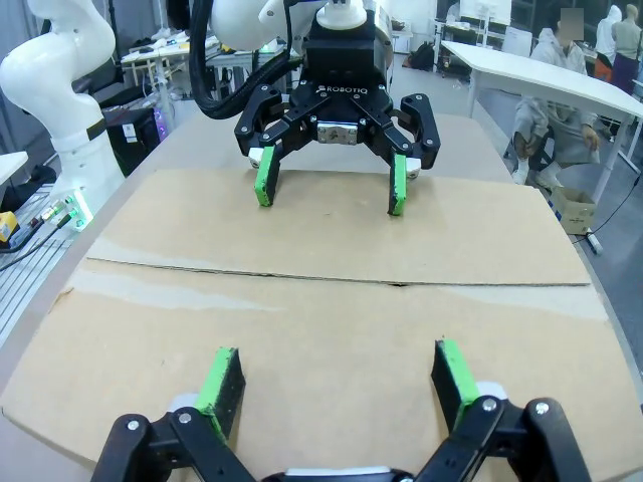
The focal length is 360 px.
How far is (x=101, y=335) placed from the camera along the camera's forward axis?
165 millimetres

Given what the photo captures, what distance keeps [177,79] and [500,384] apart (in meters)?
2.534

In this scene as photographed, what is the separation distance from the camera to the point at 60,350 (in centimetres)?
15.1

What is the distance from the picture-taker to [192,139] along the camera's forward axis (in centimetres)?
59.8

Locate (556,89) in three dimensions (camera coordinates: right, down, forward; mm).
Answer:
(886, -603, 1076)

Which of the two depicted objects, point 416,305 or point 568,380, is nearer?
point 568,380

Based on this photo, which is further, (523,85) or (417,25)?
(417,25)

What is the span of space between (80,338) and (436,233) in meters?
0.225

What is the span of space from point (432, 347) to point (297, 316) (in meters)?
0.069

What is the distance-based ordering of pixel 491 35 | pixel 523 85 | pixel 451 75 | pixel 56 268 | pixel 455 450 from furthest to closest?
1. pixel 451 75
2. pixel 491 35
3. pixel 523 85
4. pixel 56 268
5. pixel 455 450

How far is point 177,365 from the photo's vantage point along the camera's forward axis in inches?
5.76

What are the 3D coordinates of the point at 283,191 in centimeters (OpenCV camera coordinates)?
(-2.9, -4.4, 27.0)

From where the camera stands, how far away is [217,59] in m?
1.679

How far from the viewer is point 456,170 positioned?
0.507m

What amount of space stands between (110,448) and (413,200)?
242 millimetres

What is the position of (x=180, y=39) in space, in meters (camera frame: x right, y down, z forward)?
(-0.954, -1.409, 2.024)

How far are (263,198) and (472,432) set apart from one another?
20.3 cm

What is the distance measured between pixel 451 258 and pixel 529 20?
5.417 meters

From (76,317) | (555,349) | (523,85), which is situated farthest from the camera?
(523,85)

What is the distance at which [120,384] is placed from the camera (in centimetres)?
13.7

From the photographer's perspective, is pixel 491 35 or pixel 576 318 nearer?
pixel 576 318

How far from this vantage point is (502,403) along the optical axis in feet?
0.290

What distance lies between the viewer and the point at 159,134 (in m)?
2.099
